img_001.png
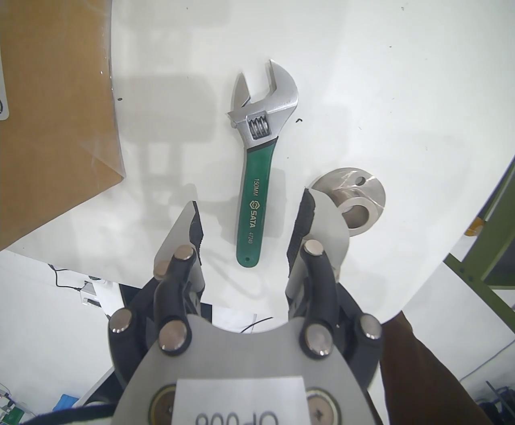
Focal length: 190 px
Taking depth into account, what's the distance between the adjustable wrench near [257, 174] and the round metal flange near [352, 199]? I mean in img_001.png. 66mm
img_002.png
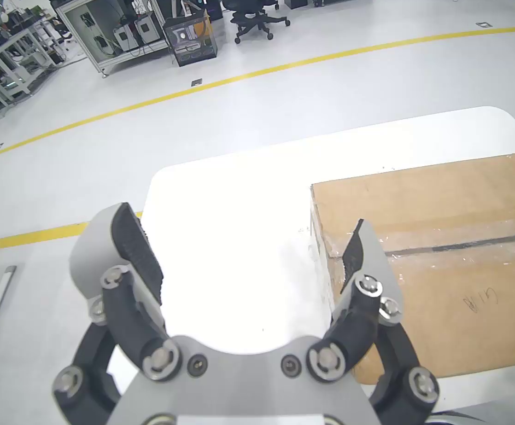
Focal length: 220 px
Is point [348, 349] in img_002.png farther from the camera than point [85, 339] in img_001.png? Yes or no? no
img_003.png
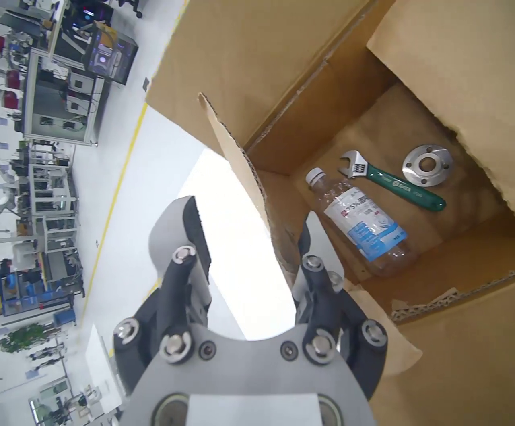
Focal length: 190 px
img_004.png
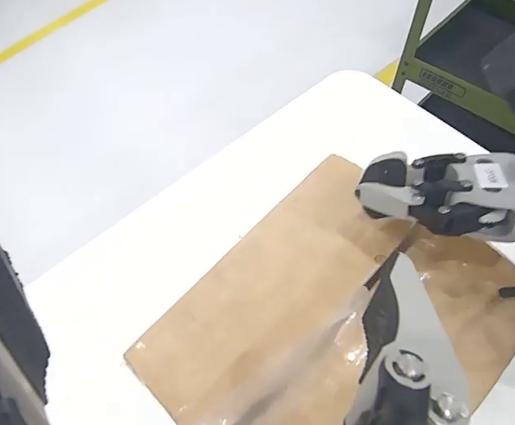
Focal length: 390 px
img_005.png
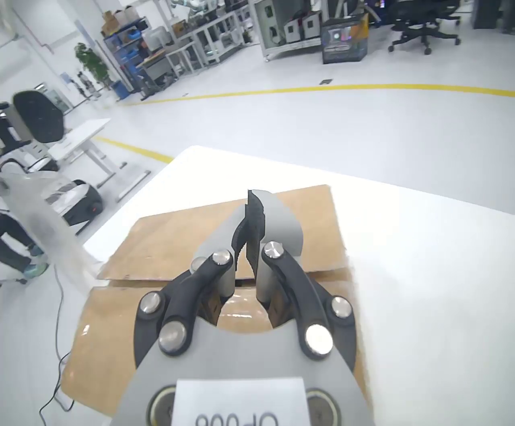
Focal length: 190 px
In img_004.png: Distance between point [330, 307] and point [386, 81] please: 1466mm
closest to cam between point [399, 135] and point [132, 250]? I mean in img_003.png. point [399, 135]
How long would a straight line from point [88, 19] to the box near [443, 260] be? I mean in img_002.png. 3894mm
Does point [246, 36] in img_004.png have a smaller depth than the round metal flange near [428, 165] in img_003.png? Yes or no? no
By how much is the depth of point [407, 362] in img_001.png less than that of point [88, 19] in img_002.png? 1918mm
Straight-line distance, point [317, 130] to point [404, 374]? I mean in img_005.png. 1651mm
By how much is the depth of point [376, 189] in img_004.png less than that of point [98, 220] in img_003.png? 2659mm
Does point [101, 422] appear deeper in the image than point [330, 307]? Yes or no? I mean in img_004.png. yes
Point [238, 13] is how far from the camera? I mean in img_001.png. 103mm
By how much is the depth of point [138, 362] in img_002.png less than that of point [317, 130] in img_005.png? 1515mm
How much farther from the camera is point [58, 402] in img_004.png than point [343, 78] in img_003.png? 249mm
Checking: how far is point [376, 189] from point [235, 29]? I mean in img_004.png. 1717mm
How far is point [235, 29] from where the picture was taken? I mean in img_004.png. 1835mm
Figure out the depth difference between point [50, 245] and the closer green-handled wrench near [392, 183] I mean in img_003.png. 3651mm
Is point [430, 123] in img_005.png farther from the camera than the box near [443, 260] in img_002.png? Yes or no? yes
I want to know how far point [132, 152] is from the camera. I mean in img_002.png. 1752mm
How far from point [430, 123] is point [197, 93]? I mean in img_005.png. 3360mm
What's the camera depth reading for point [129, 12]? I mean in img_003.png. 2078mm
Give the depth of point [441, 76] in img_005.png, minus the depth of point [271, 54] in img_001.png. 1314mm
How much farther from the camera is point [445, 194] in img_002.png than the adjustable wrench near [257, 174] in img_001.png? 138mm
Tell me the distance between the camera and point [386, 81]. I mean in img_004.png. 1621mm
